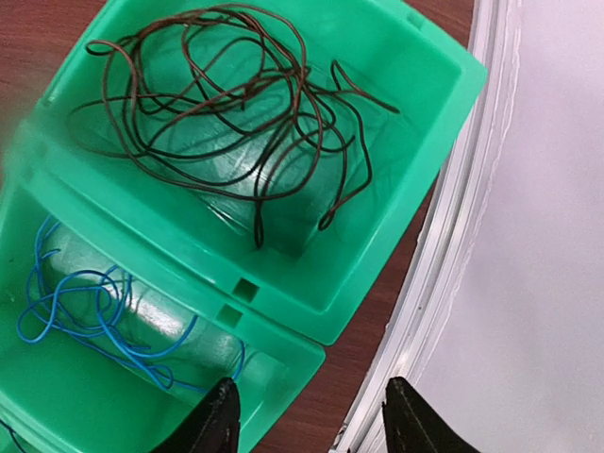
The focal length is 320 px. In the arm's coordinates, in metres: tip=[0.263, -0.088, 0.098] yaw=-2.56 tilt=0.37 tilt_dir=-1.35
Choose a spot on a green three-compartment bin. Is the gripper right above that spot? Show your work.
Green three-compartment bin: at (286, 296)
Where the gripper would land: (308, 382)
Gap right in the picture ≈ -0.006 m
Gap up in the picture ≈ 0.031 m
Picture right, in the arm's axes = (cos(yaw), sin(yaw)) = (cos(-2.56), sin(-2.56)) = (-0.836, -0.549)
Picture up, in the arm's axes = (-sin(yaw), cos(yaw)) = (0.549, -0.836)
Move = gap right · picture right + gap up · picture up = -0.006 · (-0.836, -0.549) + 0.031 · (0.549, -0.836) = (0.022, -0.023) m
New position = tip + move = (0.263, -0.088) + (0.022, -0.023) = (0.285, -0.111) m
Length of the move = √(0.022² + (-0.023)²) = 0.032 m
Lined up (within 0.02 m)? 0.032 ≥ 0.02, so no
